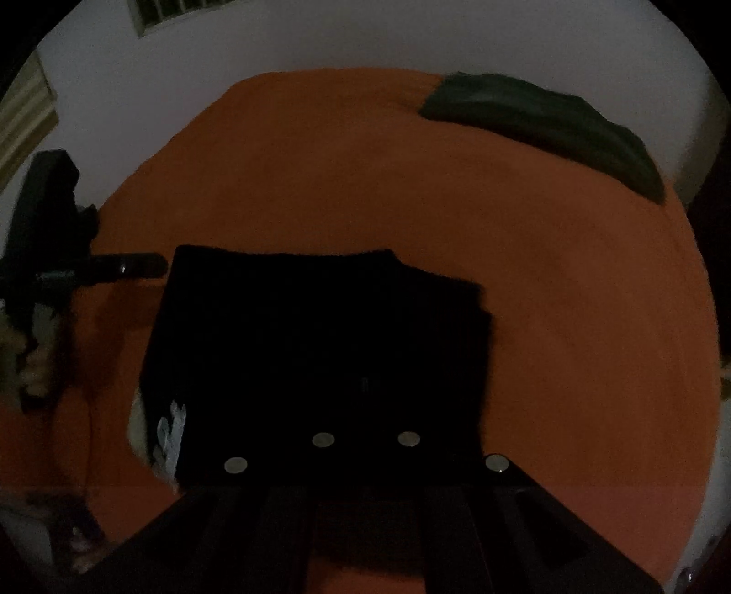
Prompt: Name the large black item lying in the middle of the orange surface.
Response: A piece of black fabric, possibly a garment

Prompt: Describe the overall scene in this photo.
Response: A dark cloth-like item lies on a wide orange surface in a dimly lit room with pale walls. A long dark green object rests near the far edge, and a dark device is held by a hand on the left. The camera's own gripper, with four pale round dots, reaches in from the bottom.

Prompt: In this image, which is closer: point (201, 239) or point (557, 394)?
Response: point (557, 394)

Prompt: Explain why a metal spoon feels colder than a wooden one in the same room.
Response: Metal conducts heat away from your hand faster than wood does, so it feels colder even at the same temperature.

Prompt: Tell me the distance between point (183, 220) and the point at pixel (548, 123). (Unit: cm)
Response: about 67.2cm

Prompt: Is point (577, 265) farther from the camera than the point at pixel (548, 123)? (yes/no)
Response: no

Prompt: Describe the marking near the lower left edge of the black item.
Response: It has a pale whitish-grey design that stands out against the black.

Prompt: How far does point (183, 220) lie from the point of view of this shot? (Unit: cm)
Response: about 35.6cm

